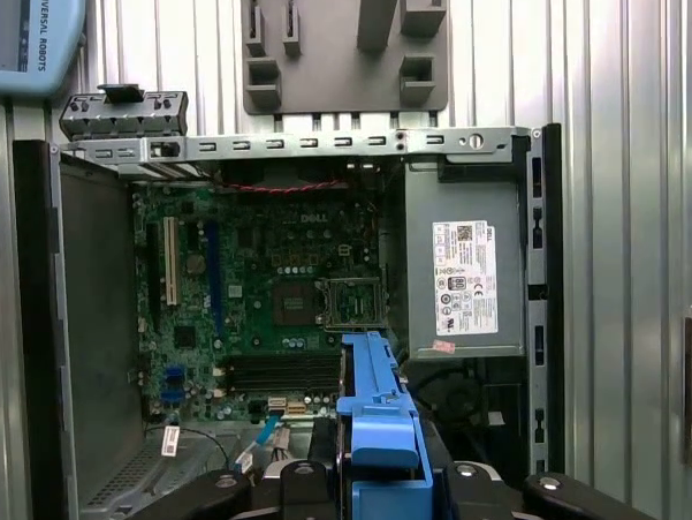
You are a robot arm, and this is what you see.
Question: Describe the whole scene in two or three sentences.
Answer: An open Dell desktop computer case lies on a ridged metal surface, with a green motherboard on the left and a grey power supply with a white label on the right. A gripper with black parts and a blue attachment reaches in from the bottom, near the open processor socket. Above the case is a dark grey plate with raised holders, and part of a light blue Universal Robots device shows in the top left corner.

Question: depth of the power supply box located at (463,278)
I need it in cm.
Answer: approx. 31.1 cm

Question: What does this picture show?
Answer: It shows a robot gripper with a blue attachment reaching into an open desktop computer case.

